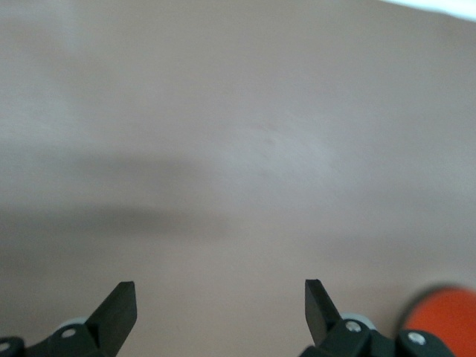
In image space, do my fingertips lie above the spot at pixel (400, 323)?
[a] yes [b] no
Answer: a
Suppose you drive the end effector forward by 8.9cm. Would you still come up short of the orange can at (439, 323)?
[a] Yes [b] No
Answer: a
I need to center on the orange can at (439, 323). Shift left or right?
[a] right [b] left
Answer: a
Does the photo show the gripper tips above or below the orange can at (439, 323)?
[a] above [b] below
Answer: a
